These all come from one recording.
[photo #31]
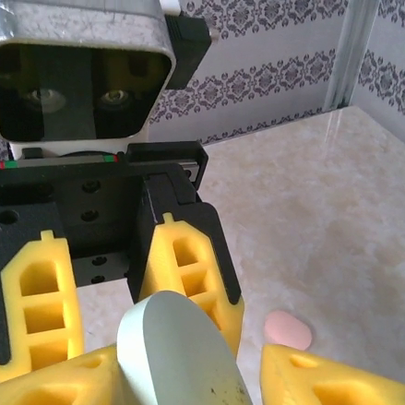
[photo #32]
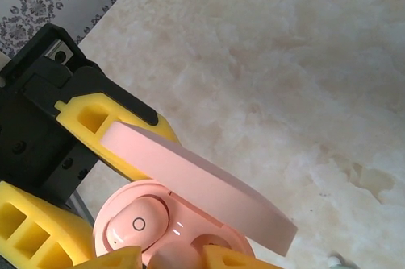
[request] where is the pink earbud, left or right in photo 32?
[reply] left
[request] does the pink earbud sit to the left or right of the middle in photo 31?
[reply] right
